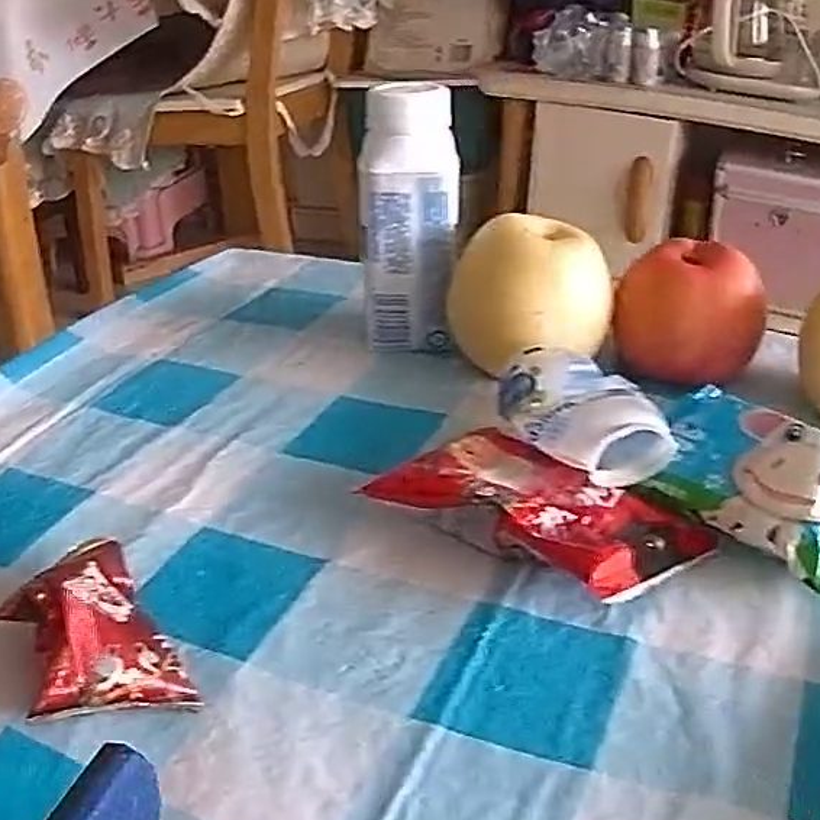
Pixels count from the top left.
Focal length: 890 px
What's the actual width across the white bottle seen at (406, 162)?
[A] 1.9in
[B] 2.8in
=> [A]
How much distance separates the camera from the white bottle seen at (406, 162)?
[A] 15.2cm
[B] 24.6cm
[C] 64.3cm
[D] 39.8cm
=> [D]
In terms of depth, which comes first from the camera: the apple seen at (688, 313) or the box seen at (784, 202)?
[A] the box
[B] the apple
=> [B]
